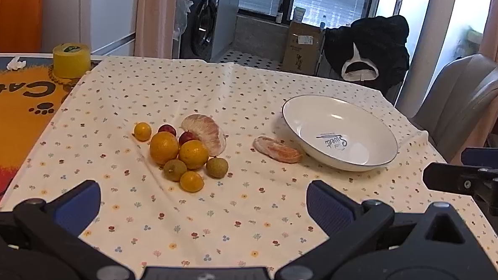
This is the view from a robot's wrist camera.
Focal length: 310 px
To carry something from the small yellow fruit at 190,181 over to the yellow tape roll, which direction in the camera image does the arm travel, right or left? Left.
If this were one lens of a stereo pair, which would show the larger disparity between left and right images: the yellow tape roll or the small yellow fruit at 190,181? The small yellow fruit.
Viewed in portrait after a clockwise quarter-turn, does the small orange fruit at 165,147 lie toward the bottom or top? Top.
Shooting from very close at one fixed distance, which of the small orange fruit at 165,147 or the yellow tape roll would need more photos stitched together to cover all of it? The yellow tape roll.
If the two objects switched spots, which would shift right in the camera's view, the yellow tape roll or the small yellow fruit at 190,181? The yellow tape roll.
To photograph it on a seamless paper sweep, which of the small orange fruit at 165,147 or the yellow tape roll would need the shorter sheet? The small orange fruit.
